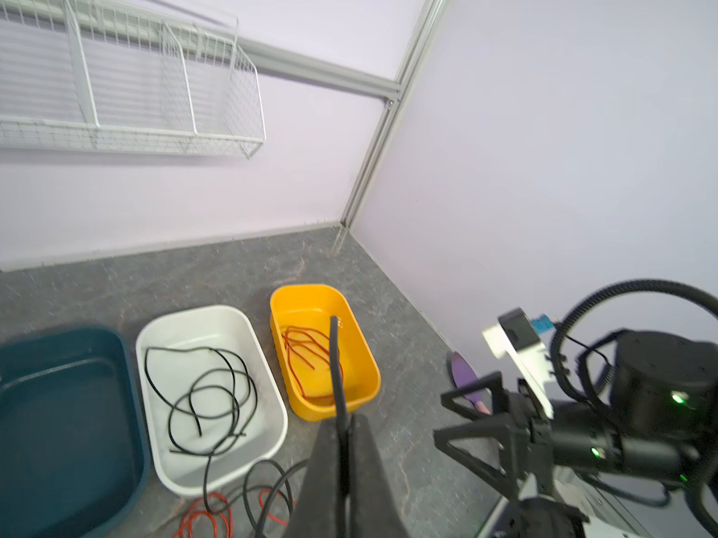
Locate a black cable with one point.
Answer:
(334, 354)

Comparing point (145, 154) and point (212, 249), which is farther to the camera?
point (212, 249)

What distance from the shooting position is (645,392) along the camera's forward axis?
0.245 metres

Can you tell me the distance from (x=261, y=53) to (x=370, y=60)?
0.275 metres

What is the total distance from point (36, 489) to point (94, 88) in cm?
50.1

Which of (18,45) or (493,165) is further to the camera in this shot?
(493,165)

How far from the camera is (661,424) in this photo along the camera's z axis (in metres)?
0.246

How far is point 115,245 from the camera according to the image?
1.942ft

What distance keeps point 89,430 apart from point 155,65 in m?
0.507

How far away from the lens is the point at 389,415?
568mm

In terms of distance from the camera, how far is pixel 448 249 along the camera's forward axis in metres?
0.795

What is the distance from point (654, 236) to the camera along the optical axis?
1.744ft

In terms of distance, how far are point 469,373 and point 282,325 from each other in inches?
17.13

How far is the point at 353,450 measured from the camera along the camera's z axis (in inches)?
3.08

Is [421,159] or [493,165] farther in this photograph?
[421,159]

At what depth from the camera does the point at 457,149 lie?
730 mm

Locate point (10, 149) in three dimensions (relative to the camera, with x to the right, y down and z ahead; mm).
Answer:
(-521, -167, 414)

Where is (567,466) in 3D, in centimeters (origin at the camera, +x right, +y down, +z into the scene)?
(18.9, 16.8, 29.2)
